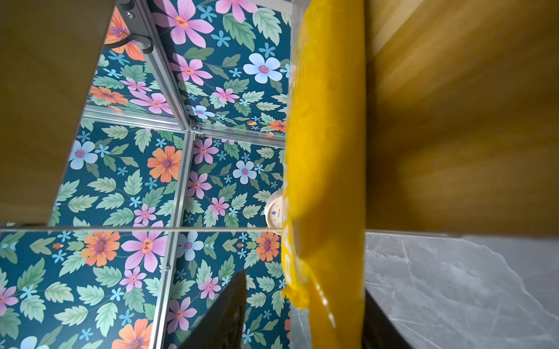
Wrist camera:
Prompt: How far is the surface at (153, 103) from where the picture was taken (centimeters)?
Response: 58.3

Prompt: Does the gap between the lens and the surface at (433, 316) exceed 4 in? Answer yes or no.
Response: yes

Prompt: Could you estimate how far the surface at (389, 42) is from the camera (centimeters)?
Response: 8.4

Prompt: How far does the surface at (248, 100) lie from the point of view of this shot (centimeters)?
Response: 56.1

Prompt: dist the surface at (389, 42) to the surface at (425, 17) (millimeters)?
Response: 16

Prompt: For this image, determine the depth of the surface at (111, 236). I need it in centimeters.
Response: 59.5

